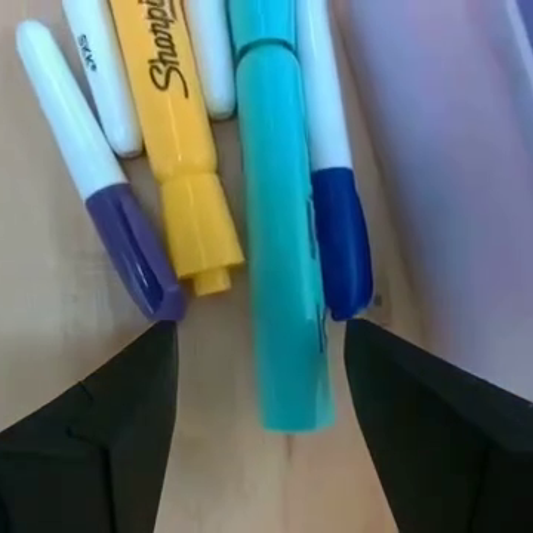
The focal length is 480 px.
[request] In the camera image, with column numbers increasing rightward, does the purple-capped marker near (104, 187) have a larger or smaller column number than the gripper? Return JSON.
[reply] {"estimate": "smaller"}
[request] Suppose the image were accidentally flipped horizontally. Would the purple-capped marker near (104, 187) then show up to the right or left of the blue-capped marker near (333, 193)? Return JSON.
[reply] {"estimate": "right"}
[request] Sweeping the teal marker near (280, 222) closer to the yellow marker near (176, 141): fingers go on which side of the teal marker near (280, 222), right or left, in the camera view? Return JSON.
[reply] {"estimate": "right"}
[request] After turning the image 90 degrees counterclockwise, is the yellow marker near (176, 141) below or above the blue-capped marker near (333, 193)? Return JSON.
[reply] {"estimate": "below"}
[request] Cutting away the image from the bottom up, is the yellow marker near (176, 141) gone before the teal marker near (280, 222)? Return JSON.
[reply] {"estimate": "no"}
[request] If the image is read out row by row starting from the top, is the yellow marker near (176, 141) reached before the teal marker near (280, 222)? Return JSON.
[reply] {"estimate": "yes"}
